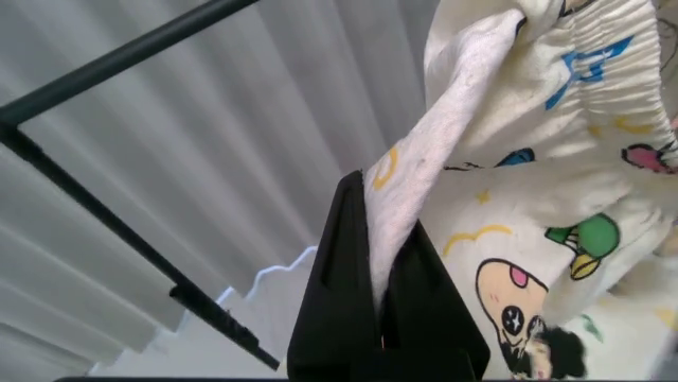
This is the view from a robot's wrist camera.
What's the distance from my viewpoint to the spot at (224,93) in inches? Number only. 41.6
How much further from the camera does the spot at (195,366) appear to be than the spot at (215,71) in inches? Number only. 13.7
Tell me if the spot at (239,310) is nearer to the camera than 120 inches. yes
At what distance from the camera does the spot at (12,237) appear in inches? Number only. 43.5
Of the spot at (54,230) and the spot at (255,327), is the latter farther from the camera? yes
